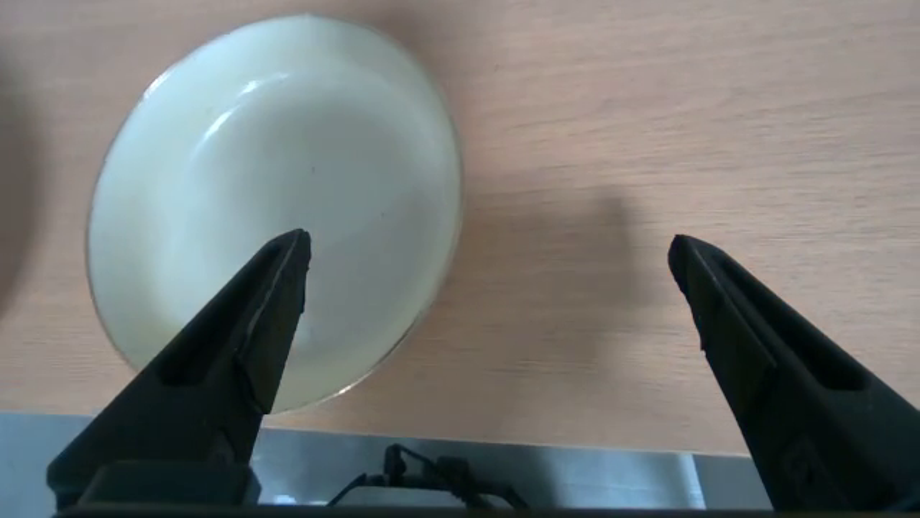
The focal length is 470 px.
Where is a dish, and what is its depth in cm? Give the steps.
Pixel: (273, 187)
Edges: (108, 154), (451, 262)
Apparent span = sqrt((451 - 108)**2 + (262 - 154)**2) = 360 px
True span ~ 13.5 cm
Depth = focal length * true span / apparent span = 470 * 13.5 / 360 = 17.6 cm
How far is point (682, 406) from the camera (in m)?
0.142
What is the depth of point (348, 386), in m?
0.156
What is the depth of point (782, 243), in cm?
15.0
